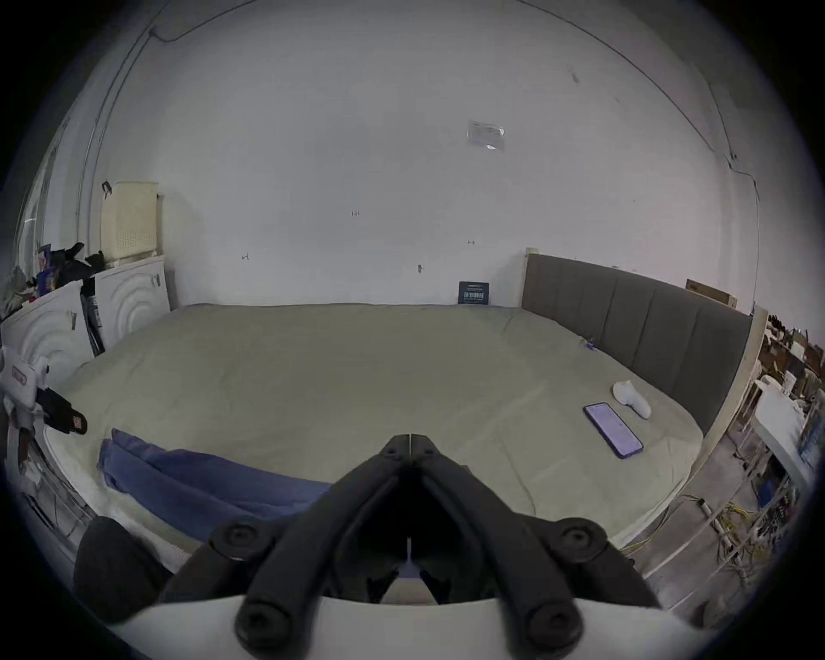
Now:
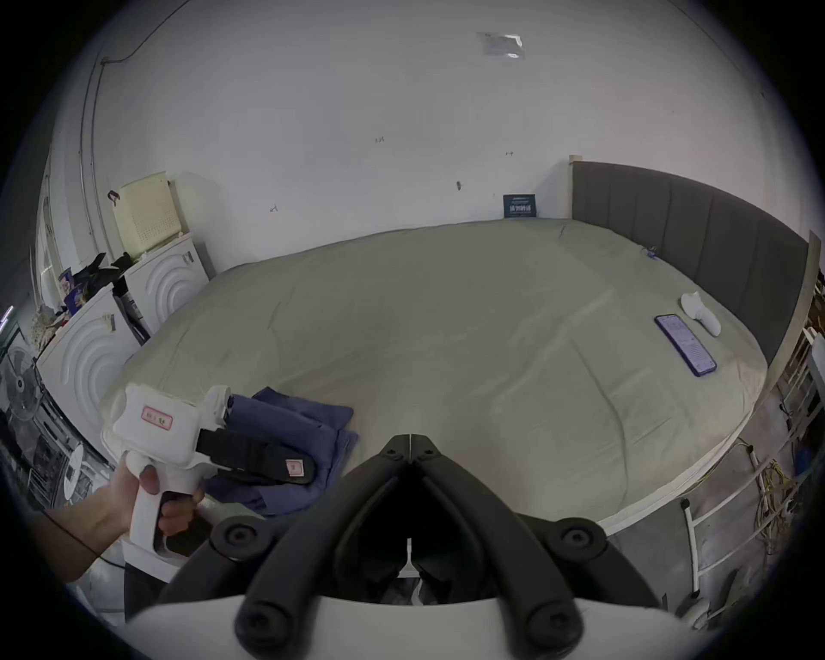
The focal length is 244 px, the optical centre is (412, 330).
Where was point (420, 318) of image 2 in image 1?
[363, 401]
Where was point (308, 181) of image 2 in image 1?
[283, 239]
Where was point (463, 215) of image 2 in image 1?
[420, 296]
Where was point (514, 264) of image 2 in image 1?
[458, 355]
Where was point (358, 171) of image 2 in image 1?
[330, 239]
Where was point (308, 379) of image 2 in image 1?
[257, 443]
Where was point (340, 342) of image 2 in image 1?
[289, 413]
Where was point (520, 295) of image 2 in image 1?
[457, 387]
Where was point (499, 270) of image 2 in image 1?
[442, 360]
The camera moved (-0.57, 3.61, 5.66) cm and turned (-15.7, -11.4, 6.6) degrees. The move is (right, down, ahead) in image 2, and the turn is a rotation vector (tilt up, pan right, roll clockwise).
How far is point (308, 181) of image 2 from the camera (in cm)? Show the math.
Same point in image 1: (283, 239)
Lens distortion: too large to triangulate
Depth ≈ 102.2 cm
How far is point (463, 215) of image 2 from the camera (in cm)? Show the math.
Same point in image 1: (420, 296)
Lens distortion: too large to triangulate
Depth ≈ 112.3 cm
